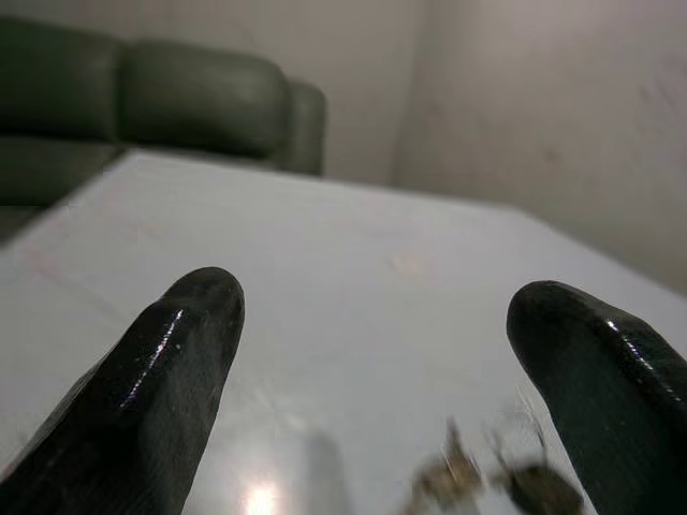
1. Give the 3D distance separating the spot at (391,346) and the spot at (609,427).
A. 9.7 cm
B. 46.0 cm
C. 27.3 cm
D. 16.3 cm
C
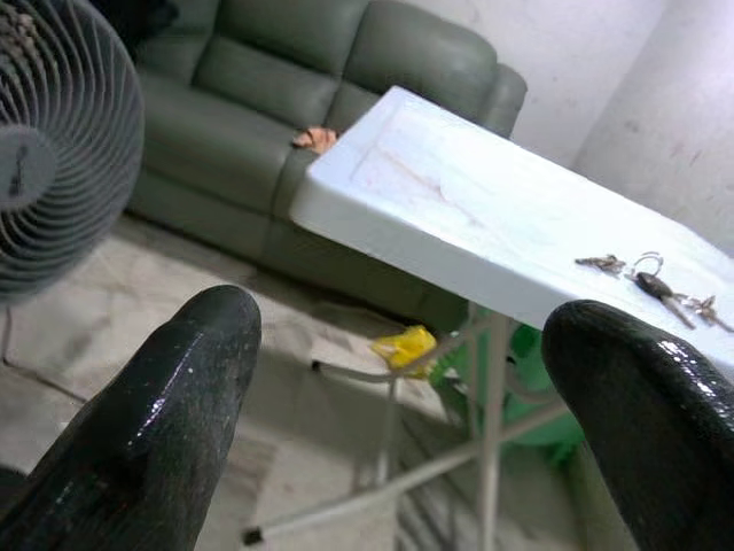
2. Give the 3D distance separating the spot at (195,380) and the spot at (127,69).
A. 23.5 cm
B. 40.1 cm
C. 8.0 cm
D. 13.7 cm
B
